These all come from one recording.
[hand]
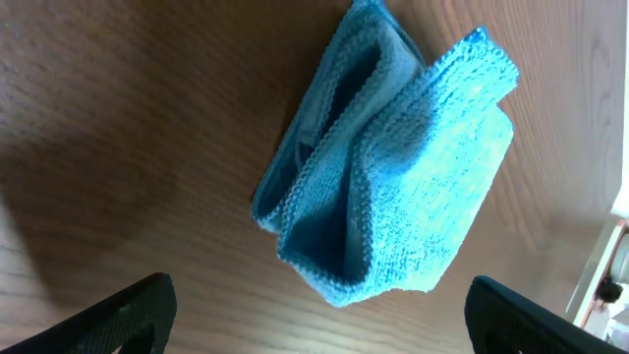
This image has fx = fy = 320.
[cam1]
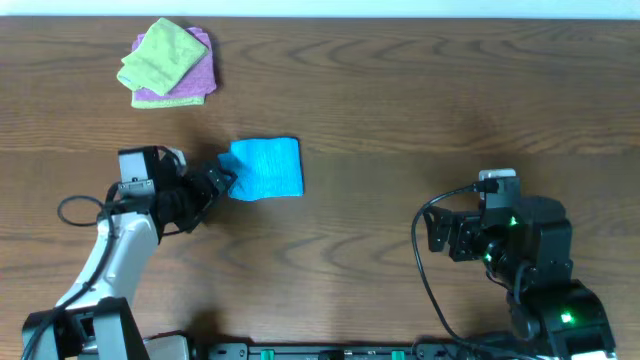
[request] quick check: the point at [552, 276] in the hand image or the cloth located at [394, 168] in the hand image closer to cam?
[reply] the cloth located at [394, 168] in the hand image
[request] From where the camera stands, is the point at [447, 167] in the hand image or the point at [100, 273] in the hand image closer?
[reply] the point at [100, 273] in the hand image
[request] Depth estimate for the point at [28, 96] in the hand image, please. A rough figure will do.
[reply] 88 mm
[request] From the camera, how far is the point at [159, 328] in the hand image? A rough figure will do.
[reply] 88 mm
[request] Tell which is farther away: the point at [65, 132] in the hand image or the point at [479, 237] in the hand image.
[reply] the point at [479, 237] in the hand image
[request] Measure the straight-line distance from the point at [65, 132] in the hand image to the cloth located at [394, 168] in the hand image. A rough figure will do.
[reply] 117 mm
